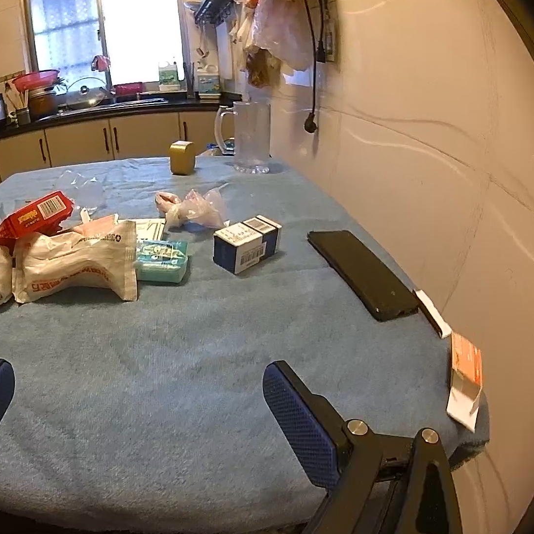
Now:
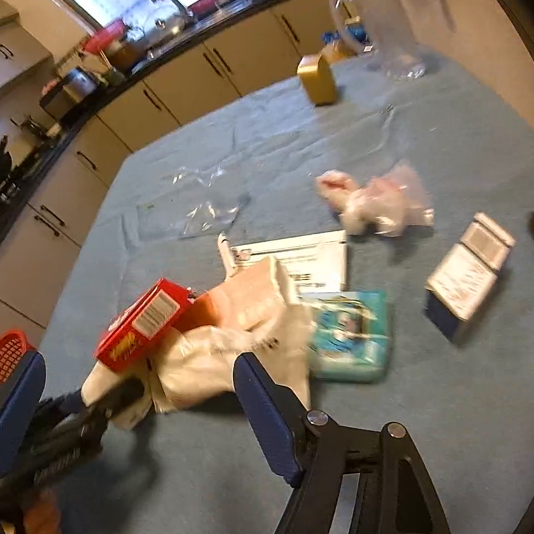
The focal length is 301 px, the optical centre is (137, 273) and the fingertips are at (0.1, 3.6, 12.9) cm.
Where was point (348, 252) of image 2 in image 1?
[166, 233]
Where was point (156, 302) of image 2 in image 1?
[53, 200]
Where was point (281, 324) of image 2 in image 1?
[124, 229]
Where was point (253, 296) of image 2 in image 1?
[101, 228]
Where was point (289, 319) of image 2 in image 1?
[128, 228]
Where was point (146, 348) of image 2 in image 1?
[38, 226]
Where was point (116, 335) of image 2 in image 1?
[22, 211]
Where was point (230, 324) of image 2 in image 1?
[85, 236]
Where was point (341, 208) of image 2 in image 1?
[167, 210]
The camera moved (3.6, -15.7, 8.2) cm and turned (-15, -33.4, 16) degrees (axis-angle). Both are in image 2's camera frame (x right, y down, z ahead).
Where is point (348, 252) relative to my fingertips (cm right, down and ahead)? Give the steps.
Match in image 1: (166, 233)
Lens distortion: large, but it has little effect on this depth
Without the rotation = (166, 233) rotated by (15, 33.4, -16) degrees = (358, 82)
Parallax in y = 82 - 252 = -170 px
Pixels from centre = 82 - 273 = -191 px
Depth = (focal length * move down - pixels from centre * move ahead) / parallax = (301 * (-15.7) - (-191) * 8.2) / (-170) = (-4725.7 - (-1566.2)) / (-170) = -3159.5 / (-170) = 18.6 cm
Right of the camera: about 15.9 cm
Down from the camera: about -1.6 cm
Offset = (right, down, depth) - fingertips = (15.9, -1.6, 18.6) - (0.1, 3.6, 12.9) = (15.8, -5.2, 5.7) cm
Between the fingers? no
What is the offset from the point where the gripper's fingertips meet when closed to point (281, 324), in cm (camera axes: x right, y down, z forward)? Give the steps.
Match in image 1: (124, 229)
Lens distortion: large, but it has little effect on this depth
Without the rotation = (124, 229) rotated by (15, 33.4, -16) degrees = (294, 106)
Parallax in y = 106 - 324 = -218 px
Pixels from centre = 106 - 273 = -167 px
Depth = (focal length * move down - pixels from centre * move ahead) / parallax = (301 * (-15.7) - (-167) * 8.2) / (-218) = (-4725.7 - (-1369.4)) / (-218) = -3356.3 / (-218) = 15.4 cm
Right of the camera: about 8.1 cm
Down from the camera: about 2.8 cm
Offset = (right, down, depth) - fingertips = (8.1, 2.8, 15.4) - (0.1, 3.6, 12.9) = (8.0, -0.8, 2.5) cm
Between the fingers? no
